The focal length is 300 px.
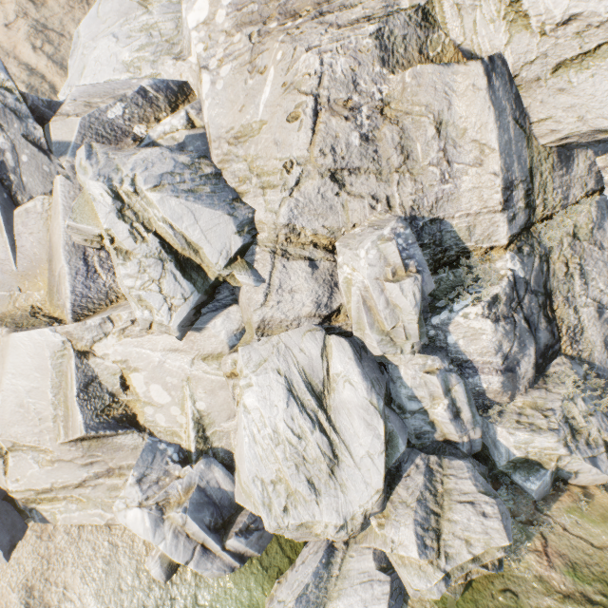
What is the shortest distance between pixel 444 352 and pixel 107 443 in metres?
12.0

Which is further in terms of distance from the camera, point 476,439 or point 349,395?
point 476,439

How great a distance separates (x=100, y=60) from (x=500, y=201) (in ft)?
61.2

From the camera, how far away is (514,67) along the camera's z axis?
8.82 metres

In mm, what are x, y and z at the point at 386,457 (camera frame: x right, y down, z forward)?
(2450, 4574, 9062)

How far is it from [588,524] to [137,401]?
1456cm

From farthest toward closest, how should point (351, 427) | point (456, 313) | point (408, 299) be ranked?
point (456, 313)
point (351, 427)
point (408, 299)

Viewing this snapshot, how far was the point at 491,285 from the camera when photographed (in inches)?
380

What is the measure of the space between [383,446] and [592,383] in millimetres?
7883

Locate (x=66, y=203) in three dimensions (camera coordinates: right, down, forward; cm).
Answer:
(-812, -342, 1038)

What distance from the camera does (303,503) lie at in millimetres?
8961

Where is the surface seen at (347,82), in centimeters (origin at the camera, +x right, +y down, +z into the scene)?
(130, -668, 916)

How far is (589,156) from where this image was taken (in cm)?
1004

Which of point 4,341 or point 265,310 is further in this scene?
point 4,341

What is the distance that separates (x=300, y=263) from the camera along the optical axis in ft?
32.0

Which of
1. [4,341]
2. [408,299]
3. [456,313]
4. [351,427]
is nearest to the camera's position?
[408,299]

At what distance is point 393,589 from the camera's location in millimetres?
8875

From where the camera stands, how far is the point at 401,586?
9.03 m

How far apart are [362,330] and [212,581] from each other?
31.8 ft

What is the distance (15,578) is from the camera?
33.7ft

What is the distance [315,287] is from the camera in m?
9.80

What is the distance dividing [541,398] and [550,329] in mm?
2458

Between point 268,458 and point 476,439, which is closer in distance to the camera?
point 268,458
